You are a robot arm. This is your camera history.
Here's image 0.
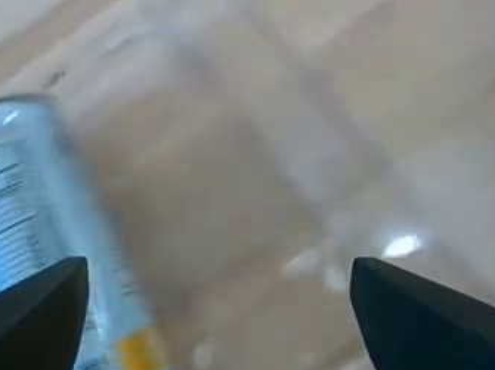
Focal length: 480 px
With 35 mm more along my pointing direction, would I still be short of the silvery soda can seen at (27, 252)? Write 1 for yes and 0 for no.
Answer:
1
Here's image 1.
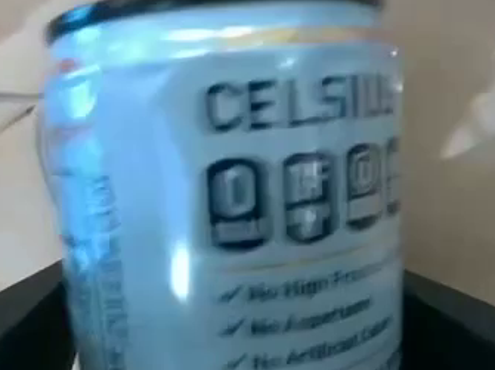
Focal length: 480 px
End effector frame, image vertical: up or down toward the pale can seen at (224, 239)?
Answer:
Up.
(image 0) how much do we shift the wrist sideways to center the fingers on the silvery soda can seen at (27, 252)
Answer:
70 mm to the left.
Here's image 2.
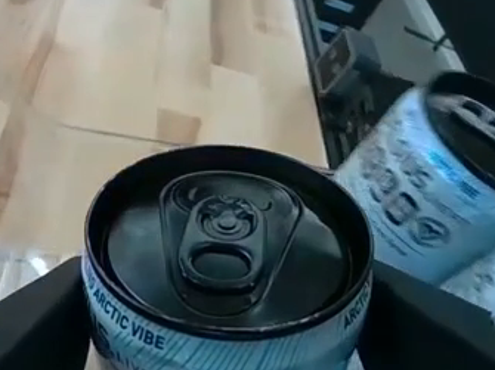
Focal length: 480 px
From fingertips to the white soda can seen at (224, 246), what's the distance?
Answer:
22 mm.
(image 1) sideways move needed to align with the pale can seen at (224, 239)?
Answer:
5 mm to the left.
